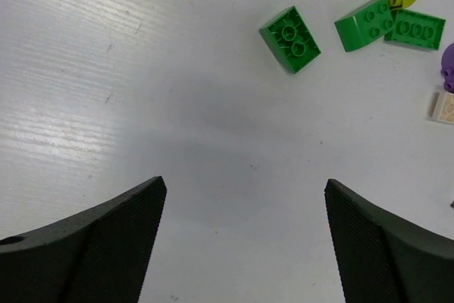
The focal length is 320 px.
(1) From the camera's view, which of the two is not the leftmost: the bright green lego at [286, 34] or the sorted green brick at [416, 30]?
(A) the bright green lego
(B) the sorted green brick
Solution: B
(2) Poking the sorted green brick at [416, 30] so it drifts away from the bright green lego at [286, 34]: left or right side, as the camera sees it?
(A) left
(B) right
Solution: A
